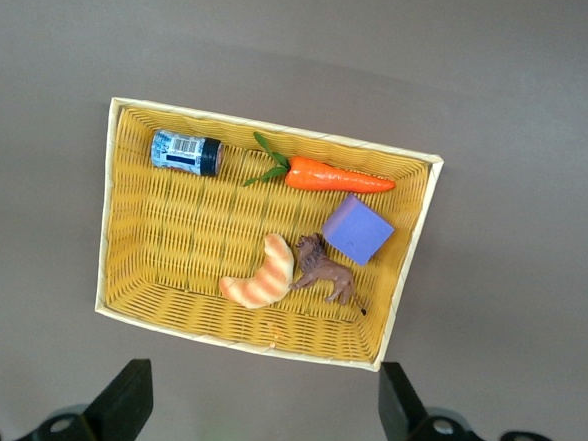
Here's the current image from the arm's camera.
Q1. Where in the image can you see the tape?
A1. not in frame

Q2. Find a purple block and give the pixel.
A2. (358, 228)

